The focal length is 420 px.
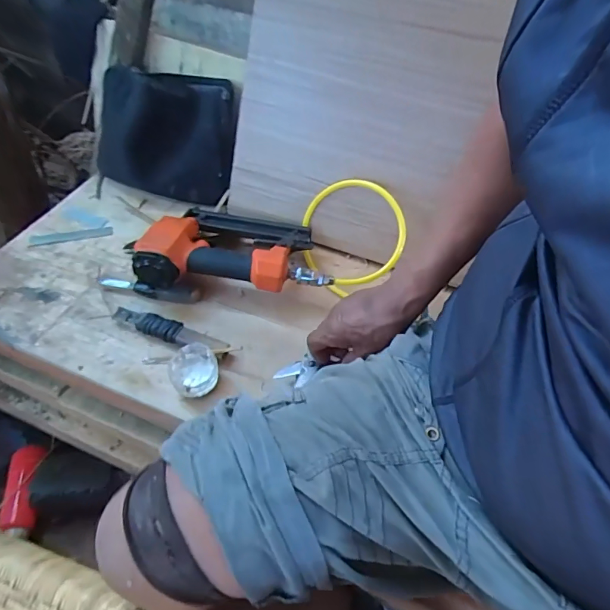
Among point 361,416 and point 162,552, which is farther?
point 361,416

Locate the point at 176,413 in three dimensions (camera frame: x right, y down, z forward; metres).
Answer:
(-0.147, 0.124, 0.479)

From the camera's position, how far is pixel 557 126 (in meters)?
0.163

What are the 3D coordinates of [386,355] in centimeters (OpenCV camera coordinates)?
(8.0, 5.0, 41.1)

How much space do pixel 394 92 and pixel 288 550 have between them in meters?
0.521

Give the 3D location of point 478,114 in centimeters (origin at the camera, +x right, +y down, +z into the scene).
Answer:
(21.2, -23.3, 51.3)

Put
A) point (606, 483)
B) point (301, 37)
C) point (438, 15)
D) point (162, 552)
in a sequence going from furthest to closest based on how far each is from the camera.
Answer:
point (301, 37) → point (438, 15) → point (162, 552) → point (606, 483)

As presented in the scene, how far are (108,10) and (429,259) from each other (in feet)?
2.280

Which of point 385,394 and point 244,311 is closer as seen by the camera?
point 385,394

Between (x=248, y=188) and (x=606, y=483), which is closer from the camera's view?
(x=606, y=483)

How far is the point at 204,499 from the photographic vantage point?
1.013ft

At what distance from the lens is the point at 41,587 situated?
15.99 inches

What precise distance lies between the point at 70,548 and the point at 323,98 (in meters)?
0.772

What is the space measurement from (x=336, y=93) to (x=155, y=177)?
0.297 meters

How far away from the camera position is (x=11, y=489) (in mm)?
674

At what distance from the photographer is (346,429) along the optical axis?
1.109ft

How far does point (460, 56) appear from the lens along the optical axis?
1.637 ft

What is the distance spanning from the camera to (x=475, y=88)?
503 mm

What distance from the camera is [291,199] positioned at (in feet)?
2.083

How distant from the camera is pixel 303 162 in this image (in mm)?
612

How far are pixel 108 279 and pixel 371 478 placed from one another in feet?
1.475

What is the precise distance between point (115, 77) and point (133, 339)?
401mm

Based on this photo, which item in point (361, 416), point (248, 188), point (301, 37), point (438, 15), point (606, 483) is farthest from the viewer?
point (248, 188)
